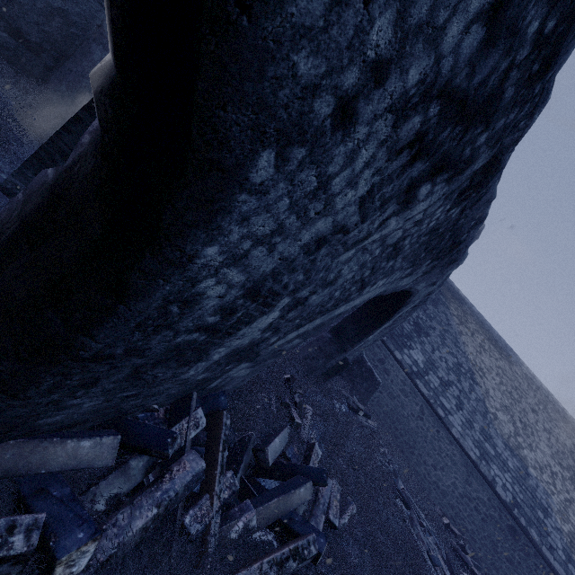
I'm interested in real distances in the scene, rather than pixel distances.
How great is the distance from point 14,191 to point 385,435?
47.2 feet

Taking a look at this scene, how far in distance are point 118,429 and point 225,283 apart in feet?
5.49

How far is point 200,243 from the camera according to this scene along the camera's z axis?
1119mm

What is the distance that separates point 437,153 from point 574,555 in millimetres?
19209

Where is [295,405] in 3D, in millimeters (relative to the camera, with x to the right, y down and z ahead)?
(156, 2417, 5883)

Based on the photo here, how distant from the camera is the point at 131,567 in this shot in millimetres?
1879

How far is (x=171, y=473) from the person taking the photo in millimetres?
2410

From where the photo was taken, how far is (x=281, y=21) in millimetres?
660

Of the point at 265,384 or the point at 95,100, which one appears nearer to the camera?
the point at 95,100

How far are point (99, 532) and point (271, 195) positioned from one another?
2055 millimetres

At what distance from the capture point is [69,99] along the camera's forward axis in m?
4.93

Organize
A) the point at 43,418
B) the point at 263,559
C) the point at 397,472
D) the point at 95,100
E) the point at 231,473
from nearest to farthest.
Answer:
the point at 95,100 < the point at 43,418 < the point at 263,559 < the point at 231,473 < the point at 397,472

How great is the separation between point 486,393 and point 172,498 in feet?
57.9

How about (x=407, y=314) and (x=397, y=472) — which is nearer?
(x=407, y=314)

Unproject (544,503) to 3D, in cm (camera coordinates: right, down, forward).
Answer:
(1138, 958, 1275)

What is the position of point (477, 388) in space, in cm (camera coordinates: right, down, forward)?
(999, 531, 1511)

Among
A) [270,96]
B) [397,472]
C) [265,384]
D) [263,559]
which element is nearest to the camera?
[270,96]

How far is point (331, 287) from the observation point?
272 cm

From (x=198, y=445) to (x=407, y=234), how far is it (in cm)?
320

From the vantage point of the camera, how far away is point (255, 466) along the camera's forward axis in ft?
12.7

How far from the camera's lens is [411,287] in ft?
17.1

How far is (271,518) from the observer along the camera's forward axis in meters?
3.14

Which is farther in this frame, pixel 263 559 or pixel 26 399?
pixel 263 559
